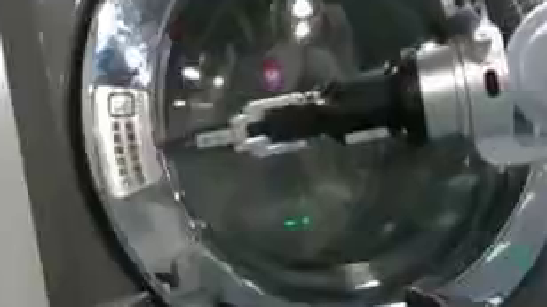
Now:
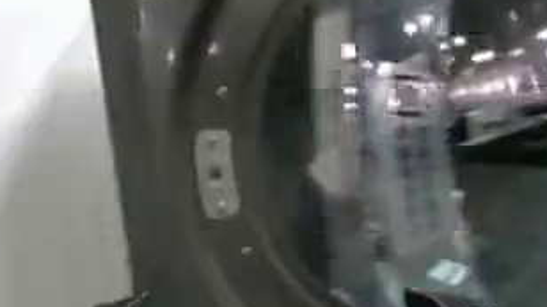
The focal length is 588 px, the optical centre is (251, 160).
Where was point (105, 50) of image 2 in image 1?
[6, 30]
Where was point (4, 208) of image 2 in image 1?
out of view
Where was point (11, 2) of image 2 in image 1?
out of view
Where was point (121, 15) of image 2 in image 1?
out of view
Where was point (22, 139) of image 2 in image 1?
out of view
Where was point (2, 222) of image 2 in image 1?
out of view
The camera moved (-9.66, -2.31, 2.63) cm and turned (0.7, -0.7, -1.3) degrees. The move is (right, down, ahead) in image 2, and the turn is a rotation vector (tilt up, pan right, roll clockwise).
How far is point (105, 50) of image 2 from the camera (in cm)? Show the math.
Match in image 1: (6, 30)
Lens distortion: small
Corrected for the turn = (6, 30) rotated by (-0.7, 0.7, 1.3) degrees = (18, 33)
Disparity in x = 18 - 105 = -87 px
Pixels from centre = 18 - 251 = -233 px
Depth = (focal length * move right - pixels from centre * move ahead) / disparity = (588 * (-9.66) - (-233) * 2.63) / (-87) = (-5680.08 - (-612.79)) / (-87) = -5067.29 / (-87) = 58.2 cm
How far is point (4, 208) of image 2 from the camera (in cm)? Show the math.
Match in image 1: out of view, so can't triangulate
Estimated depth ~ 137.3 cm
